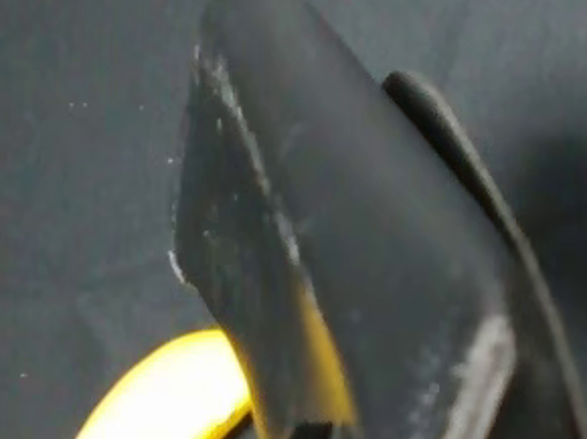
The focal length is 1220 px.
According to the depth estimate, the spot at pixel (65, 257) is 41.2 centimetres from the camera.
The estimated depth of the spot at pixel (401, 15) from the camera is 43.7 centimetres.
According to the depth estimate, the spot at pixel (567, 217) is 39.1 centimetres from the camera.
